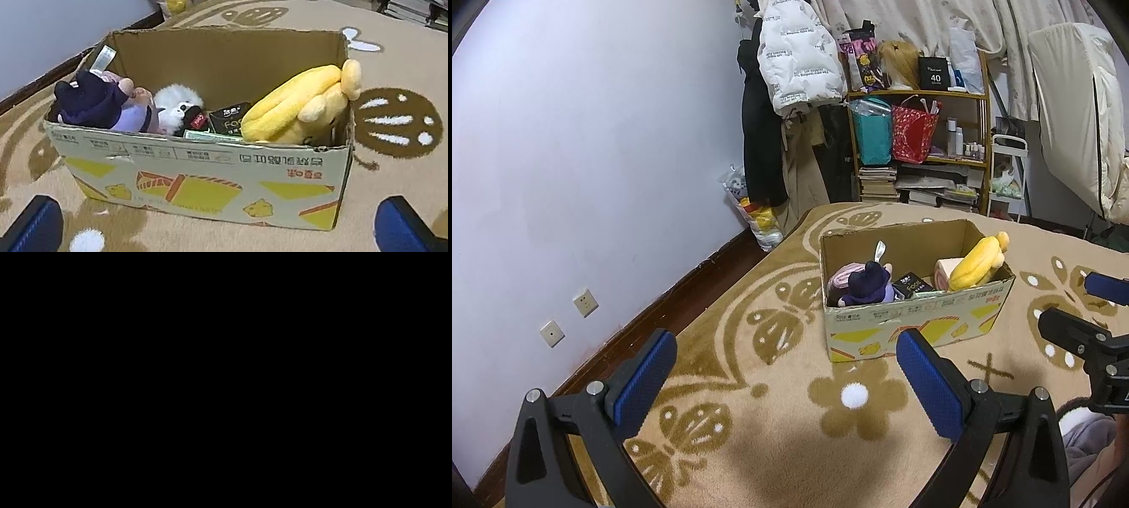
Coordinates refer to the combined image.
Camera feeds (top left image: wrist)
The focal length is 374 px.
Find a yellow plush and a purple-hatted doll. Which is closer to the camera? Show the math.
Yellow plush: pixel (296, 102), depth ≈ 23.8 cm
Purple-hatted doll: pixel (99, 105), depth ≈ 26.7 cm
Compare the depths: 23.8 < 26.7
Closer: yellow plush
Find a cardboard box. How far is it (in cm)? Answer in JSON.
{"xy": [214, 175], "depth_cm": 27.0}
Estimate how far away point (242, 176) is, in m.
0.264
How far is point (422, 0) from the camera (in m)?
1.065
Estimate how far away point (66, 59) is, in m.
1.312
